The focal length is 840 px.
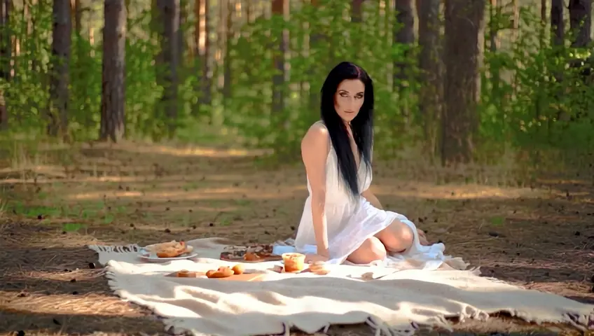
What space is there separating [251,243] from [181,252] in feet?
3.72

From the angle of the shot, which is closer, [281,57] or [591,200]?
[591,200]

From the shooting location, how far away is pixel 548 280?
18.5 feet

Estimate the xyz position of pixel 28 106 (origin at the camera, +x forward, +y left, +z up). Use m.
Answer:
(13.80, 4.43, 1.01)

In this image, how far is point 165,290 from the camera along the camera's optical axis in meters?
4.96

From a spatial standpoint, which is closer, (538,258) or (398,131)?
(538,258)

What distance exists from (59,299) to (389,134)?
8559 millimetres

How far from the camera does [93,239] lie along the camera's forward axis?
7211 millimetres

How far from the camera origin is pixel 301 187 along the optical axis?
433 inches

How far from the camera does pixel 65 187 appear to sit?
10.5 metres

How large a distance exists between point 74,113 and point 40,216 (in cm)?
810

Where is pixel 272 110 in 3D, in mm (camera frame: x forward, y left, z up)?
(12898, 372, 880)

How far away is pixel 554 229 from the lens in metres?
7.73

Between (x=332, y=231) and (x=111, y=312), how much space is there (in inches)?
75.3

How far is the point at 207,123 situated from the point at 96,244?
44.3ft

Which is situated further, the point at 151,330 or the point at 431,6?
the point at 431,6

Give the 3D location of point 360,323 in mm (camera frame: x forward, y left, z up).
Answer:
(4414, -334, -818)

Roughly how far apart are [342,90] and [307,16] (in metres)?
5.92

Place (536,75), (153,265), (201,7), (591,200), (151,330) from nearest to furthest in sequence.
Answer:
(151,330) → (153,265) → (591,200) → (536,75) → (201,7)

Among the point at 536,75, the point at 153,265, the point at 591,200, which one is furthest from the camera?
the point at 536,75

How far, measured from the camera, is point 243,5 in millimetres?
50906

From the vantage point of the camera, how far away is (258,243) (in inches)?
282

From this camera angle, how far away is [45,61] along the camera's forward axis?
14.8 metres
